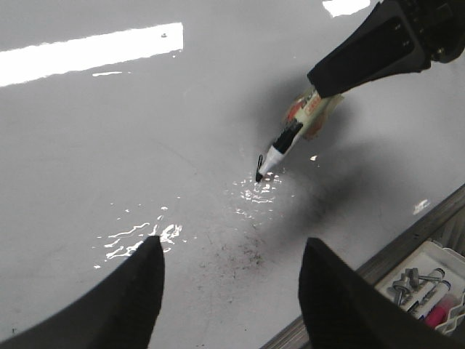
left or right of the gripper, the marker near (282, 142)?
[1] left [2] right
[2]
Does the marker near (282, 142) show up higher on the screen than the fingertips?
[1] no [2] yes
[2]
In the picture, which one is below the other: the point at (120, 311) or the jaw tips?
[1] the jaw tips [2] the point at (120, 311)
[2]
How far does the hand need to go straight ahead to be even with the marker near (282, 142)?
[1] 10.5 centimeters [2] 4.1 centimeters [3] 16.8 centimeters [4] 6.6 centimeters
[3]
